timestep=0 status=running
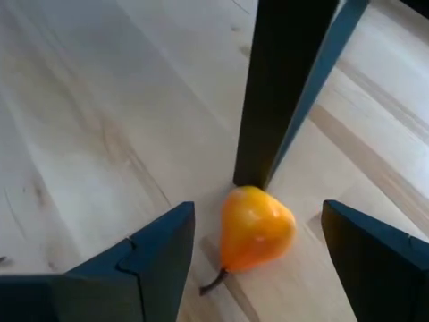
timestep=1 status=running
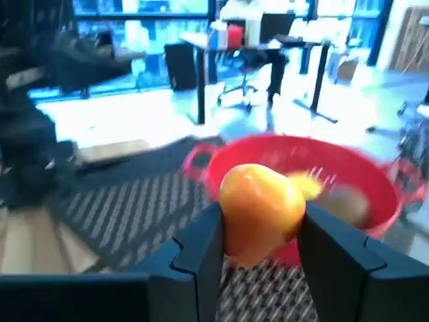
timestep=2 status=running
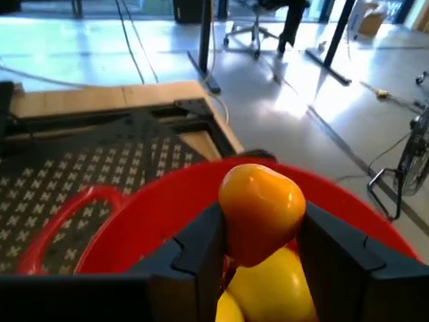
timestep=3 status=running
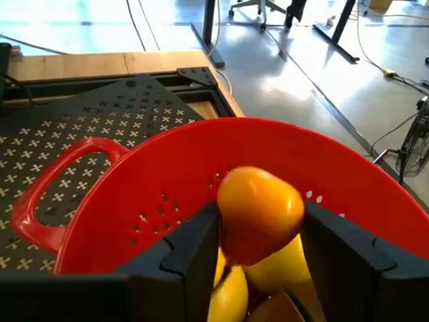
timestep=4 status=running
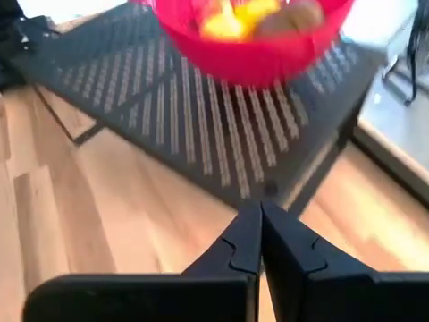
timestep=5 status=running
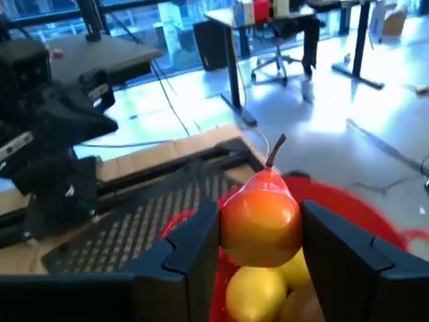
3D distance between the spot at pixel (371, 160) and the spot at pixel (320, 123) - 0.585 meters
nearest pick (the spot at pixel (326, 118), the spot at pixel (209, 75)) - the spot at pixel (326, 118)
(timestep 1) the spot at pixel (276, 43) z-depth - 2.351 meters
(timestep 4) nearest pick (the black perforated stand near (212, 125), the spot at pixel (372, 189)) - the black perforated stand near (212, 125)
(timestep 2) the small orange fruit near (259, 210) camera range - 0.088 meters
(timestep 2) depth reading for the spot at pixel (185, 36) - 3.097 meters
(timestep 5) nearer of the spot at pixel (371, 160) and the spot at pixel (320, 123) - the spot at pixel (371, 160)
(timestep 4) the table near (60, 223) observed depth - 0.350 meters
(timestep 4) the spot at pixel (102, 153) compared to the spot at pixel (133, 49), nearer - the spot at pixel (133, 49)
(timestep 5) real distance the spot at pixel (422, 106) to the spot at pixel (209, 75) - 2.239 meters
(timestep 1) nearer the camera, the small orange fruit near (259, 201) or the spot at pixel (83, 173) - the small orange fruit near (259, 201)
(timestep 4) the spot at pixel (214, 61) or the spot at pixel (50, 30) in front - the spot at pixel (214, 61)
